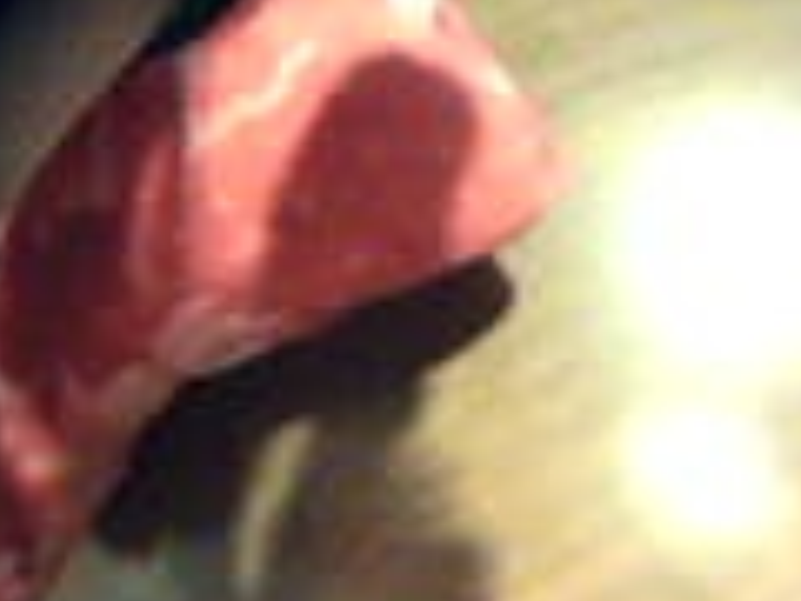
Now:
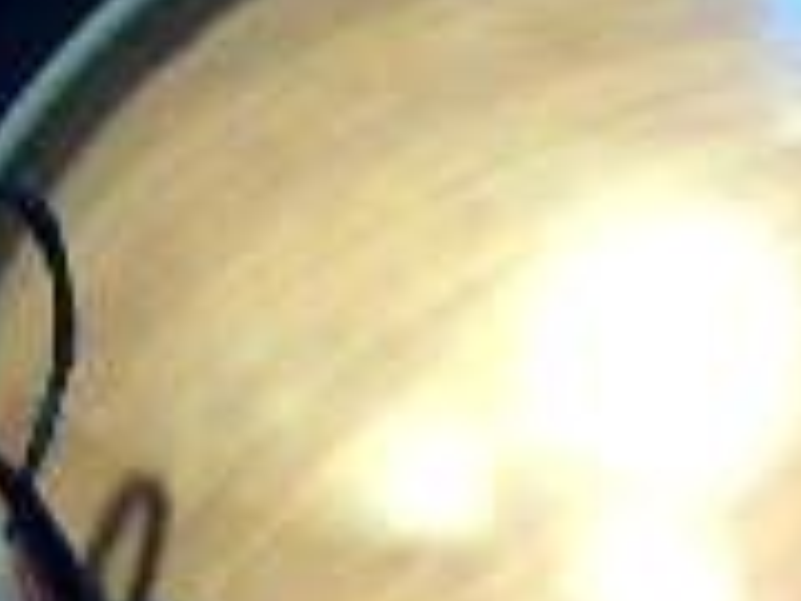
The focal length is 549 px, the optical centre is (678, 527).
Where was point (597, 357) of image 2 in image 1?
[654, 178]
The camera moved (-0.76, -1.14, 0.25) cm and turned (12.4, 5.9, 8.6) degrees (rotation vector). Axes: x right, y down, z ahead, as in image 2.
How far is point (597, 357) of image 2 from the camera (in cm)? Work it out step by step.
Same point in image 1: (654, 178)
Lens distortion: too large to triangulate
Depth by eye ≈ 9.6 cm
